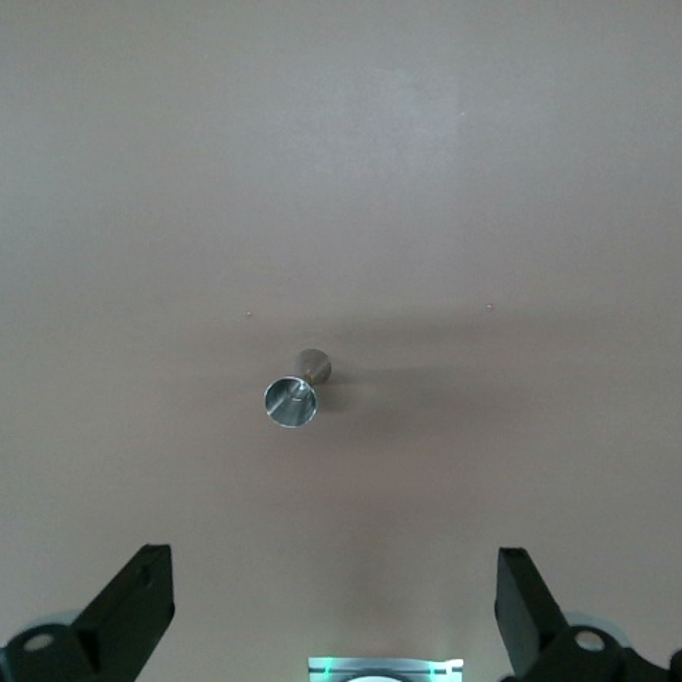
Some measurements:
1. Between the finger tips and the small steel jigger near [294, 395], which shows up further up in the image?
the small steel jigger near [294, 395]
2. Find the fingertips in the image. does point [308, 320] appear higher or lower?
higher
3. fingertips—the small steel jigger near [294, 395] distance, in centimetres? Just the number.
33.8
